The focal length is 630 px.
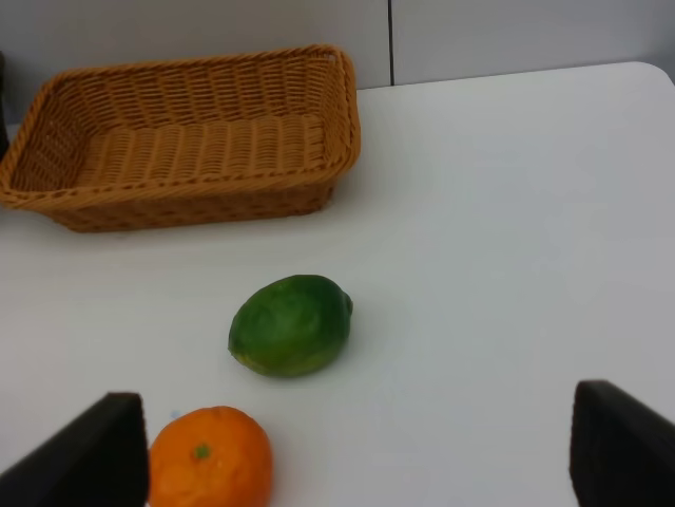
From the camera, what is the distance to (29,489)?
0.09 metres

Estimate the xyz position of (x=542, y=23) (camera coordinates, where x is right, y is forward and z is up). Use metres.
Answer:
(0.205, 0.637, 0.232)

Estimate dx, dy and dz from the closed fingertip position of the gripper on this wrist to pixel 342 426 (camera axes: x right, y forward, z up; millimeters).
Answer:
(-1, 291, -78)

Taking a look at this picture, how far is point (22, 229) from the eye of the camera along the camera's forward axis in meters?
0.58

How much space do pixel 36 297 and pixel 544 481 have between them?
0.41 metres

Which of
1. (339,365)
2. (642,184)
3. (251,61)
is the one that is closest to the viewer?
(339,365)

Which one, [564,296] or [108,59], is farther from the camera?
[108,59]

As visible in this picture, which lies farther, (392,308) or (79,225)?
(79,225)

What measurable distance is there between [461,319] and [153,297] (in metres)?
0.24

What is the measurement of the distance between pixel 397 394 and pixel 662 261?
0.743 ft

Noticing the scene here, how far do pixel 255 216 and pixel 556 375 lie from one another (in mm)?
278

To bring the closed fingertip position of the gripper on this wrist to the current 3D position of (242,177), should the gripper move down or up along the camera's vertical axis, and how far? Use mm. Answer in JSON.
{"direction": "up", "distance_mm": 93}

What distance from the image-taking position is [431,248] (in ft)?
1.68

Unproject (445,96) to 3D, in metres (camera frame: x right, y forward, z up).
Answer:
(0.114, 0.664, 0.167)

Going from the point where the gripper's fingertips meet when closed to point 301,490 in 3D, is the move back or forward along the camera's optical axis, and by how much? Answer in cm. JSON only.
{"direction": "forward", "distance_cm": 26.5}

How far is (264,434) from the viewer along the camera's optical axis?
383 millimetres

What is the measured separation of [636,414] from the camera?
0.330 ft

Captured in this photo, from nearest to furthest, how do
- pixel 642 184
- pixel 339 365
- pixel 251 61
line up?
pixel 339 365 → pixel 642 184 → pixel 251 61

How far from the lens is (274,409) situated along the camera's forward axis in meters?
0.42

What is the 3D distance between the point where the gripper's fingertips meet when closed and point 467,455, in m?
0.29

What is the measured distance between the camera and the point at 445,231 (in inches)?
20.66

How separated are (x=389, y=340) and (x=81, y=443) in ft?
1.20

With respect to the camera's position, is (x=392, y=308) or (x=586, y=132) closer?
(x=392, y=308)

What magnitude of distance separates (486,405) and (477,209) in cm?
18.8

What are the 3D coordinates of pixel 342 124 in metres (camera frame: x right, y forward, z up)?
(0.006, 0.554, 0.116)

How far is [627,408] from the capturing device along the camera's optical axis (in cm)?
10.3

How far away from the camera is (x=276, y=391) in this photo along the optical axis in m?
0.43
